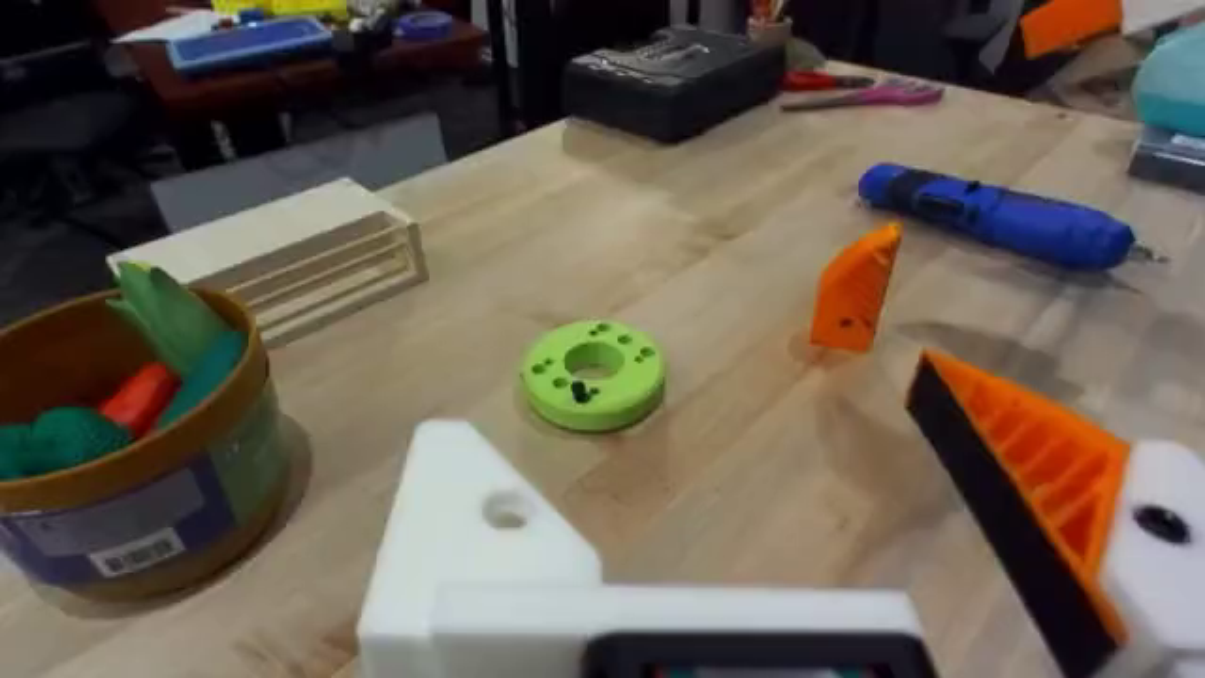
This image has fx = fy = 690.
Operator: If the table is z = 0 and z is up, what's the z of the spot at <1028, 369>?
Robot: Around 0.0 cm
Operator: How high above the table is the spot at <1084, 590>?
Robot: Around 21.2 cm
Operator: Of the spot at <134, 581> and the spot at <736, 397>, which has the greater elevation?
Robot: The spot at <134, 581>
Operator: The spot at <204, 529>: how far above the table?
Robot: Around 3.9 cm
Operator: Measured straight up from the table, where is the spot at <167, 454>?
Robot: Around 8.9 cm
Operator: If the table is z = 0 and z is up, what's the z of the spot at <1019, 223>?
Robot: Around 2.9 cm
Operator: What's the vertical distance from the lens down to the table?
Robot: Around 29.1 cm
